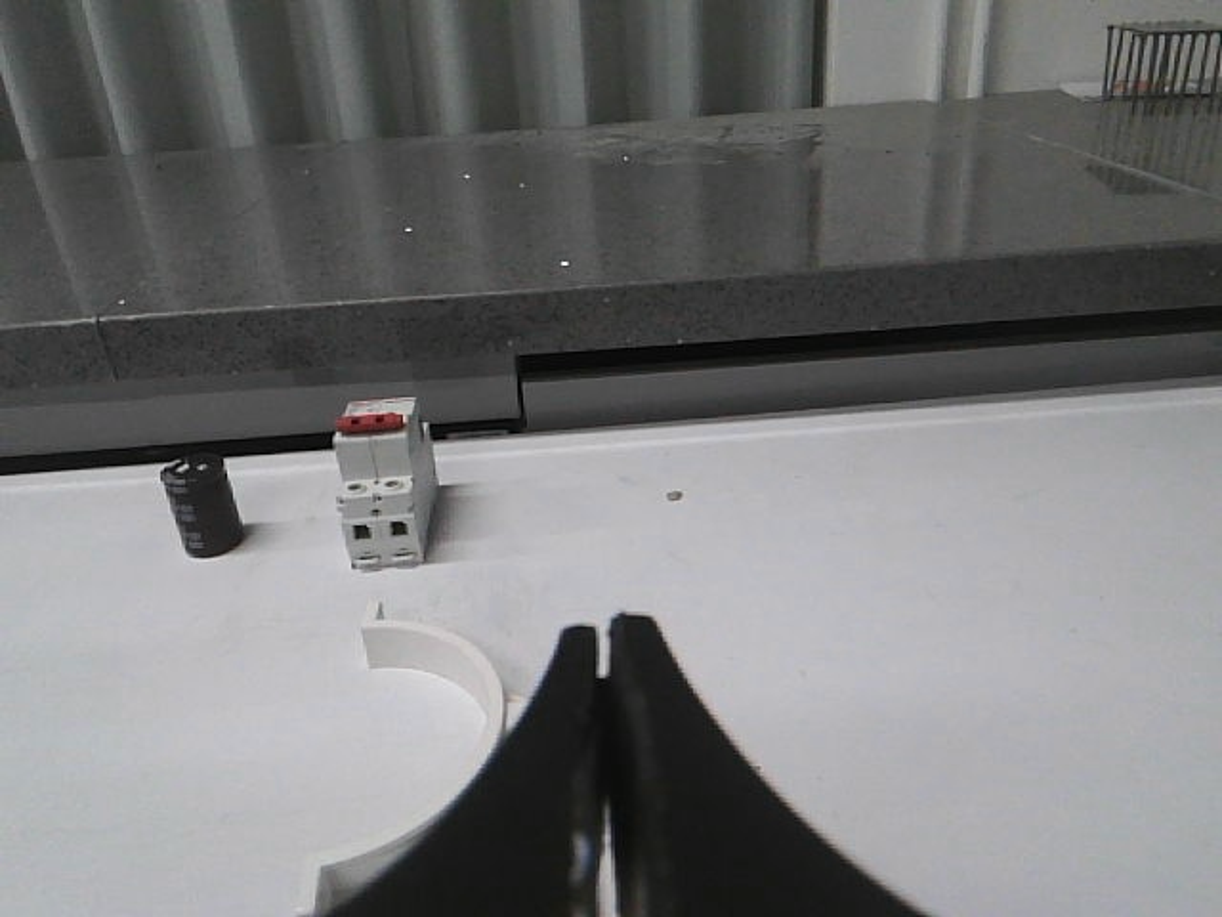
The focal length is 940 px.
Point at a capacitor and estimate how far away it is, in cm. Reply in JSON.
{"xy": [197, 482], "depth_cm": 47.2}
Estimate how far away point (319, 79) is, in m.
1.041
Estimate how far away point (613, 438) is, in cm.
58.3
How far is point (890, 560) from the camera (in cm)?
44.9
